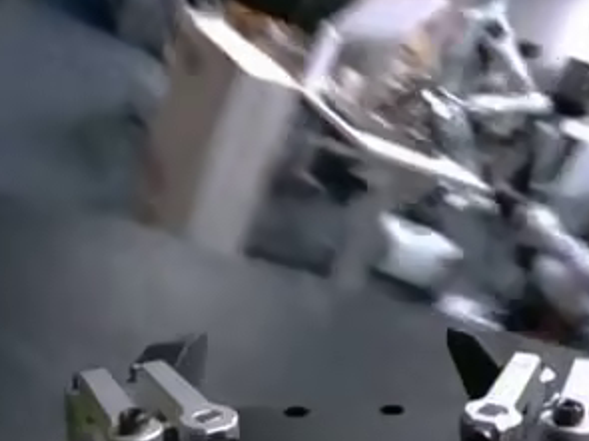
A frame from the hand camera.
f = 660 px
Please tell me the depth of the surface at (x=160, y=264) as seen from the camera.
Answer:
Roughly 63.0 cm.
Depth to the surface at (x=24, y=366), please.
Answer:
About 42.4 cm.
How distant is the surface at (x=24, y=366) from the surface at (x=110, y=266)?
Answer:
About 17.3 cm, straight-line.
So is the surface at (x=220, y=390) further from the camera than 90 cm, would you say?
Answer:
No
